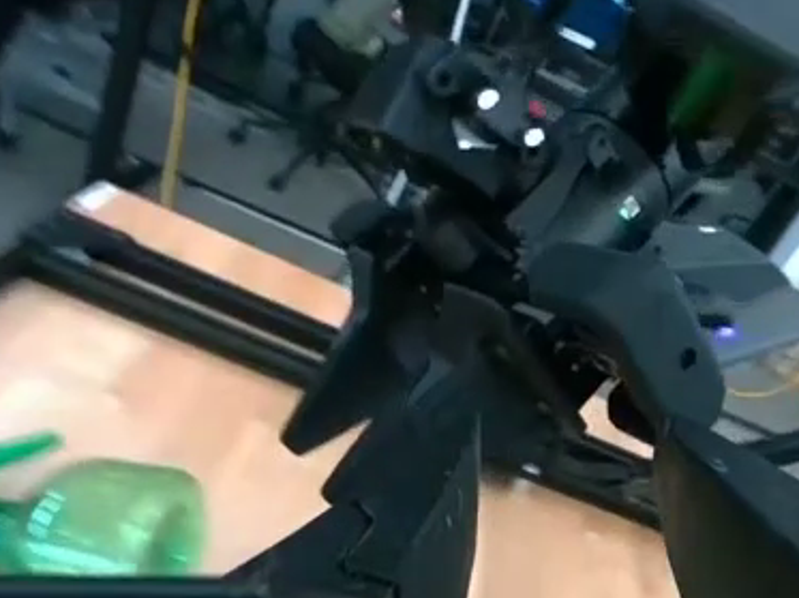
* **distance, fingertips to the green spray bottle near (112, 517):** 28.2 cm
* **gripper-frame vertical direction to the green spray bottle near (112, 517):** down
